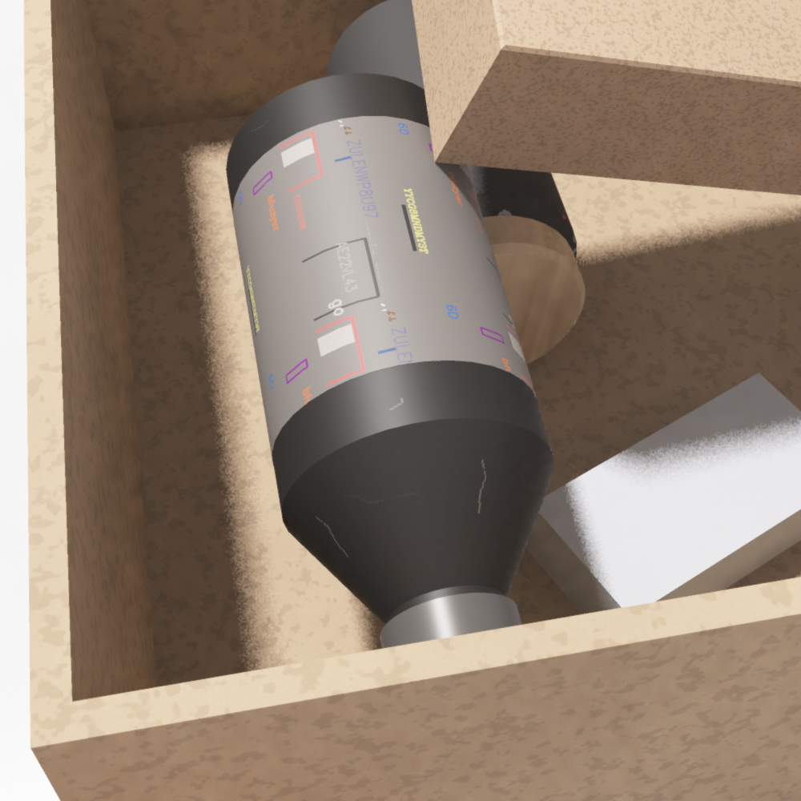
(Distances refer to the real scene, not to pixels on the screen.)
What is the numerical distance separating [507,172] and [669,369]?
0.084 m

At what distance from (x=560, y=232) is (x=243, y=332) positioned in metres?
0.107

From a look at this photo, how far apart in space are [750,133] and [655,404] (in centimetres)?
10.5

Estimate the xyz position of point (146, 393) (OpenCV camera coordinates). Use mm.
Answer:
(-79, -2, 398)

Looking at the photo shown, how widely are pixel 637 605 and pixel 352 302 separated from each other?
0.325ft

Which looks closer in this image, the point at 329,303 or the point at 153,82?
the point at 329,303

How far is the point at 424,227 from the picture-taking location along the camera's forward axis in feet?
0.966

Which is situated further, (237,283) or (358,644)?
(237,283)

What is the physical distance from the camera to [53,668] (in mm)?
212

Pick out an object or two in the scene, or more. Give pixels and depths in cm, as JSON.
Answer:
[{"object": "block", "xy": [679, 505], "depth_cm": 34.5}]

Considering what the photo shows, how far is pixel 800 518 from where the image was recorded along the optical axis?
0.350 meters

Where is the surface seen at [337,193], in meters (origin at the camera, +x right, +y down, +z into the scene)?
(-0.015, -0.048, 0.298)

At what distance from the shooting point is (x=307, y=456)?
273 millimetres

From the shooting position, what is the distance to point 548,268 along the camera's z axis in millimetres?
363

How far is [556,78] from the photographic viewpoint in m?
0.285

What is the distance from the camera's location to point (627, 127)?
305 millimetres

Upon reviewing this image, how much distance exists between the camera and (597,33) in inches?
11.15

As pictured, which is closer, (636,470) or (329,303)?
(329,303)
